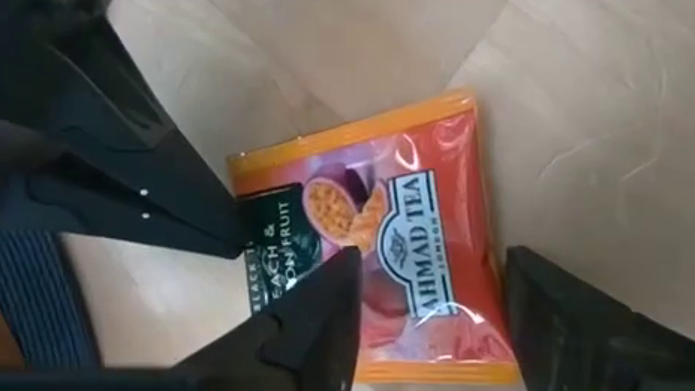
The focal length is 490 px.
How far are pixel [247, 188] and the sachet located at [379, 250] from each other?
Answer:
About 4.4 cm, straight-line.
9 cm: is the sachet located at [379, 250] farther than that from the camera? Yes or no?
Answer:
Yes.
Find the real distance, not the image one, between pixel [20, 113] and pixel [114, 141].
Answer:
I get 1.7 cm.
What is the depth value of pixel [247, 188]?
Answer:
Pixel [247, 188] sits about 13.8 cm away.
Pixel [114, 141] — depth?
Answer:
About 11.2 cm.
